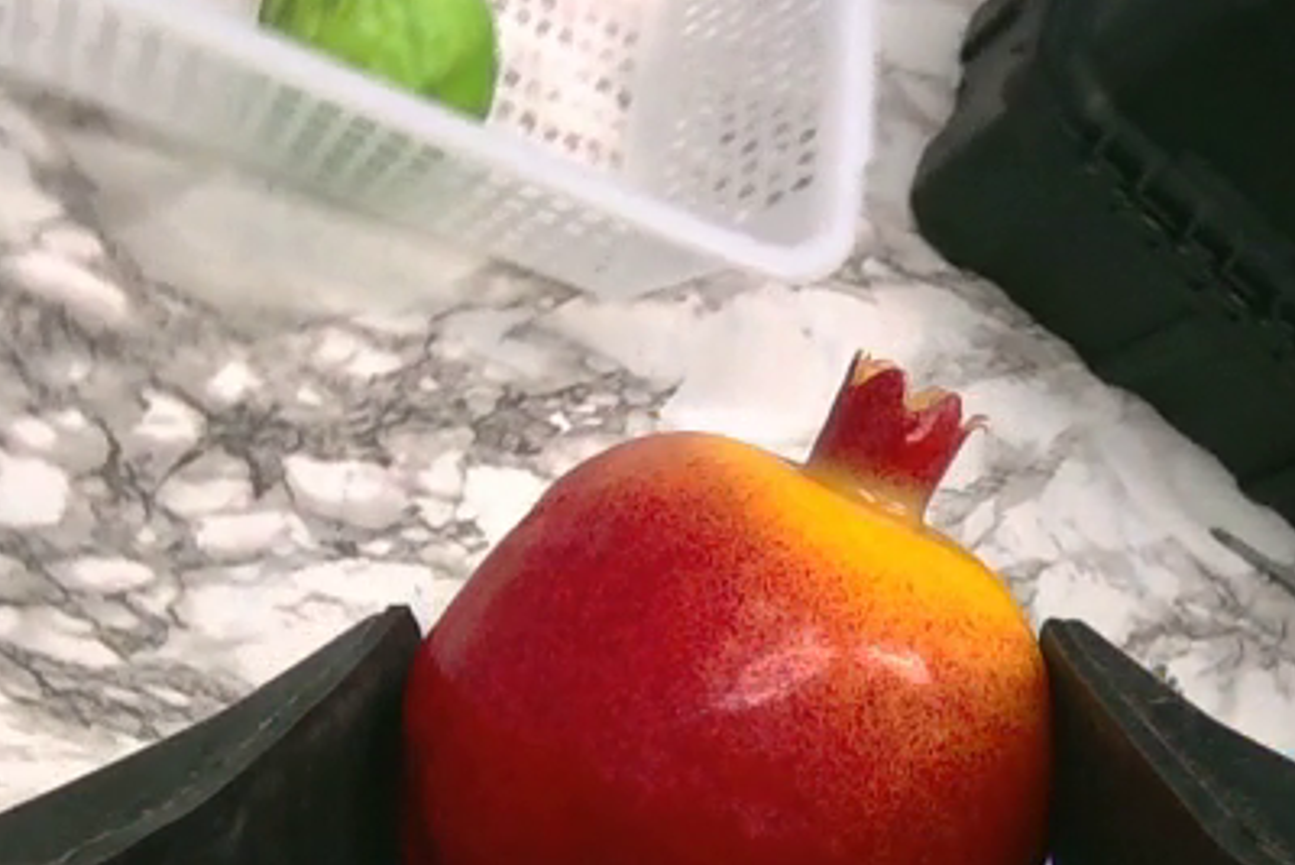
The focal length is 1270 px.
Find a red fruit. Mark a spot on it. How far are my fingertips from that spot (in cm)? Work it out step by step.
Where the fingertips would meet: pixel (731, 652), depth ≈ 14.9 cm
Red fruit: pixel (730, 711), depth ≈ 11.3 cm
Ahead = object depth − fingertip depth = 11.3 − 14.9 = -3.6 cm
Right of the fingertips ≈ 0.1 cm
Down from the fingertips ≈ 0.1 cm
Distance = √(ahead² + right² + down²) = √((-3.6)² + 0.1² + 0.1²) = 3.6 cm
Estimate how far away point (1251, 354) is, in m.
0.58
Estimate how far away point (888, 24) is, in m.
0.64
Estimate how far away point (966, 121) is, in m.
0.58
